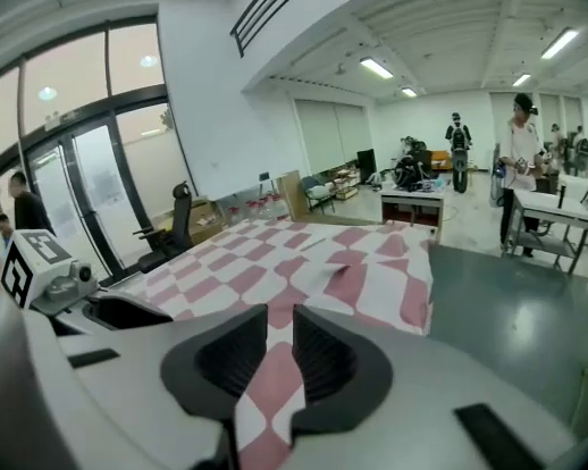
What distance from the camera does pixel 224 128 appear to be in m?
2.38

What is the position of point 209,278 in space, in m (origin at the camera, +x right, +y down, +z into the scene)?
(-0.213, 0.114, 0.404)

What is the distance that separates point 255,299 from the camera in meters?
0.31

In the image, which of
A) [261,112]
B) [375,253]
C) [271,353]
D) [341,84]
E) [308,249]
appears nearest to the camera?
[271,353]

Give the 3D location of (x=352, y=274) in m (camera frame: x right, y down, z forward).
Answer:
(0.102, 0.069, 0.292)

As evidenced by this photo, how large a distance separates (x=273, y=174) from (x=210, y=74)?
212.0 centimetres

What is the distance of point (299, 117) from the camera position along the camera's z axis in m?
3.39

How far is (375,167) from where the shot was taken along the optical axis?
4.81 m

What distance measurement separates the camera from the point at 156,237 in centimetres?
126.5

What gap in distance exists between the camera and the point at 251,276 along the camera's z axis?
38.1 centimetres

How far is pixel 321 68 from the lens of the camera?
2.45 m

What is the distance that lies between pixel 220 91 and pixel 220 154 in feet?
3.69

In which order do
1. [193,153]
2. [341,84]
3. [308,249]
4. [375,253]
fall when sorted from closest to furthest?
[375,253]
[308,249]
[193,153]
[341,84]

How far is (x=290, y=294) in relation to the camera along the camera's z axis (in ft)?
0.99

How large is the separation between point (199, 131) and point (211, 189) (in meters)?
0.95

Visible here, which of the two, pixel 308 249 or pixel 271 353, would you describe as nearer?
pixel 271 353

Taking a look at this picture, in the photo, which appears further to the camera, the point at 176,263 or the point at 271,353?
the point at 176,263

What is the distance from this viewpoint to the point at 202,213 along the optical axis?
218.6 cm

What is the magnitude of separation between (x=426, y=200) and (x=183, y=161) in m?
3.31

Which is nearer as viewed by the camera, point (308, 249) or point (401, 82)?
point (308, 249)

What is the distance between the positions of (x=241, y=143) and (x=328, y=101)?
115.63 inches

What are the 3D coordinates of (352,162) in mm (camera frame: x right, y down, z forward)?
(1876, -2257, 5039)

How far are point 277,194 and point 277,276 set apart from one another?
2190 millimetres
